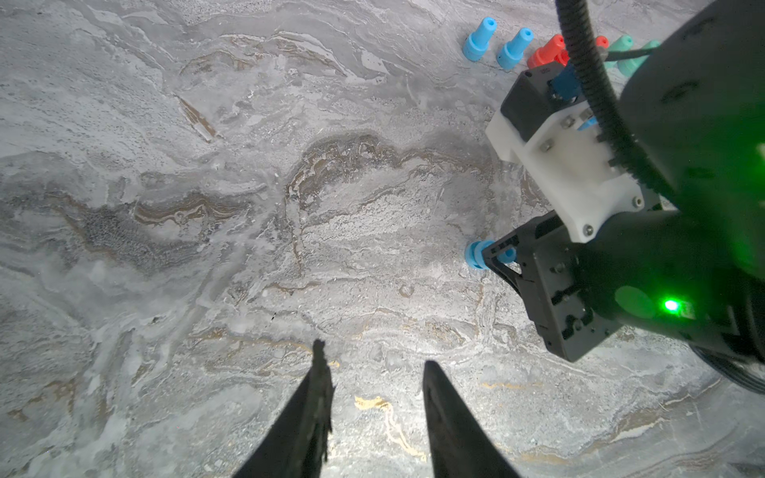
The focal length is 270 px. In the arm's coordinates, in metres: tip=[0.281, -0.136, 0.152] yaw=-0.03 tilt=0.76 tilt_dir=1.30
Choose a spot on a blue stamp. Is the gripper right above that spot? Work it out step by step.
Blue stamp: pixel (473, 256)
Going straight down, the gripper lands at: (340, 334)
Error right in the picture ~ 0.127 m
Error up in the picture ~ 0.066 m
Picture right, in the arm's axes = (cos(yaw), sin(yaw)) = (cos(-0.03), sin(-0.03)) = (1.000, -0.030)
Picture up, in the arm's axes = (-sin(yaw), cos(yaw)) = (0.030, 1.000)
Move = error right * picture right + error up * picture up = 0.127 * (1.000, -0.030) + 0.066 * (0.030, 1.000) = (0.129, 0.062) m
New position = tip + move = (0.281, -0.136) + (0.129, 0.062) = (0.410, -0.074) m
Distance to move = sqrt(0.129**2 + 0.062**2) = 0.143 m
Lined up (within 0.02 m)? 0.143 >= 0.02, so no
